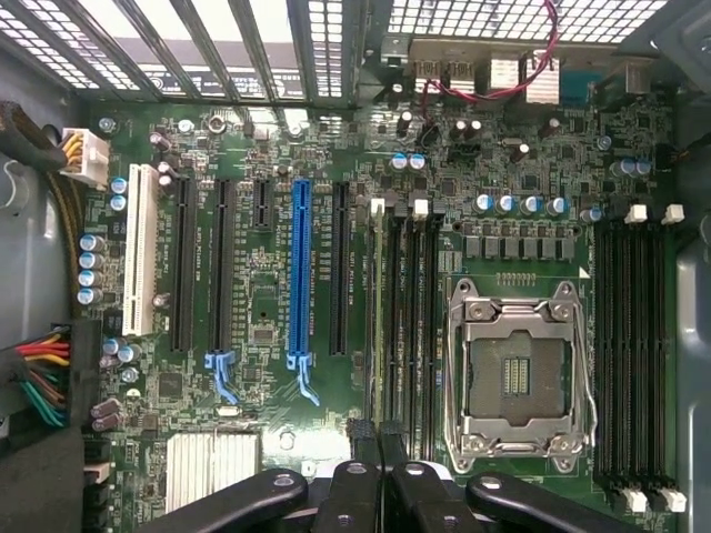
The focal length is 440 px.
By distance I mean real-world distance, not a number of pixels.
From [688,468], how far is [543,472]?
76mm

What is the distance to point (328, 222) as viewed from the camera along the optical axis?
234mm

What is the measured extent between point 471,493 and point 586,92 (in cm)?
23.3

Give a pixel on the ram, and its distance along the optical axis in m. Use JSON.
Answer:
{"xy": [377, 322], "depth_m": 0.229}

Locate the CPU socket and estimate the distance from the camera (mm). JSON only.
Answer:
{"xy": [513, 379], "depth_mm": 232}

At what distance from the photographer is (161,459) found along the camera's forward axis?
22.6 centimetres

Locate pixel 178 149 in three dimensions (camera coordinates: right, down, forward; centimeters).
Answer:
(-9.4, -6.6, 23.3)

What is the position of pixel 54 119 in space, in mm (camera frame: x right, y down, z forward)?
(-150, -76, 216)

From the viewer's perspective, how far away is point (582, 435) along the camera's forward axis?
231 mm

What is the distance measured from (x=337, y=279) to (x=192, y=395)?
0.319 feet

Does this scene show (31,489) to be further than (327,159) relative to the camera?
No

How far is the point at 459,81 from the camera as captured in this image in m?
0.225

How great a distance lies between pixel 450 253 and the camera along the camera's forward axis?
23.6 centimetres

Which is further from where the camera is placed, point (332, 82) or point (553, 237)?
point (553, 237)

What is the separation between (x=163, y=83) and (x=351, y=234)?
12.1 cm

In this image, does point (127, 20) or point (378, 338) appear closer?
point (127, 20)

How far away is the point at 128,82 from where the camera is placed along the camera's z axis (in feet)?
0.699

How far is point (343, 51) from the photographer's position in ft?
0.591

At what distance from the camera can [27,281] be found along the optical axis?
19.9cm
